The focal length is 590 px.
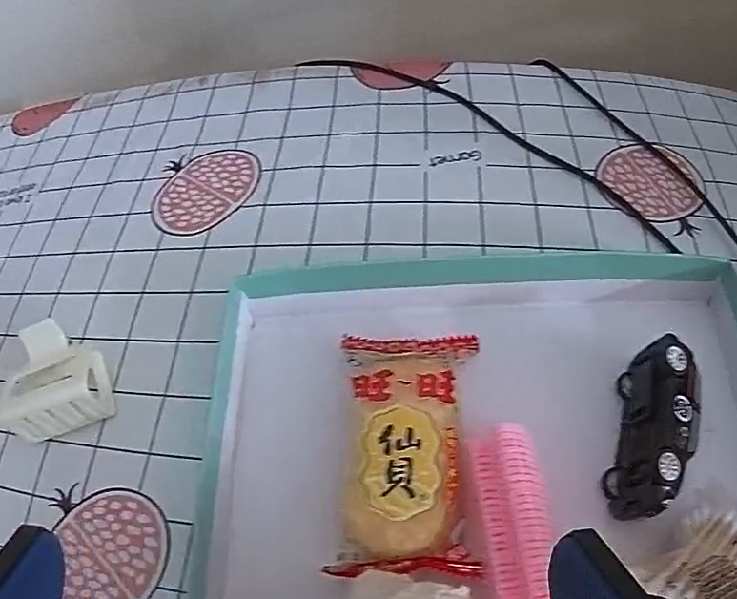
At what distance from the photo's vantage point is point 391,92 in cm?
36.8

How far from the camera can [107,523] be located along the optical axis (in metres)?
0.225

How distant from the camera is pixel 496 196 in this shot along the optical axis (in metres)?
0.306

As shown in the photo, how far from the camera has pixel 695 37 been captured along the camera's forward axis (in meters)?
0.392

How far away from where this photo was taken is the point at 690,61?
1.344 feet

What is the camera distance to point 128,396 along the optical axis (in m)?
0.261

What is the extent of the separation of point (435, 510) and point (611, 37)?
15.82 inches

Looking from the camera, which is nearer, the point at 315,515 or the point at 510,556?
the point at 510,556

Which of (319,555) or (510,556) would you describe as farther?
(319,555)

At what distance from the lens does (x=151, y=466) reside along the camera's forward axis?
240 millimetres

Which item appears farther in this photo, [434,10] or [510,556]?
[434,10]

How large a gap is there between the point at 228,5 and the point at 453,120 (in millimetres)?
227

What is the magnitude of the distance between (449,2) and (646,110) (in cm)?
17.5

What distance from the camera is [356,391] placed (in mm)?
218

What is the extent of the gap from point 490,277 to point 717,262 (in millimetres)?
108

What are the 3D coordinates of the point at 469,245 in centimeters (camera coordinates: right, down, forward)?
(5.0, -2.7, 29.0)

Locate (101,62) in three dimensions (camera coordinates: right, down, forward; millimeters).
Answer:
(-241, -228, 477)

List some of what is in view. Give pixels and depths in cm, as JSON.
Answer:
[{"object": "teal-rimmed tray", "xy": [220, 450], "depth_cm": 21.9}, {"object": "yellow rice-cracker packet", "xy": [401, 460], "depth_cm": 20.0}, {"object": "black toy car", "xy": [659, 426], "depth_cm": 19.6}, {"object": "pink hair roller", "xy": [525, 593], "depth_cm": 16.5}]
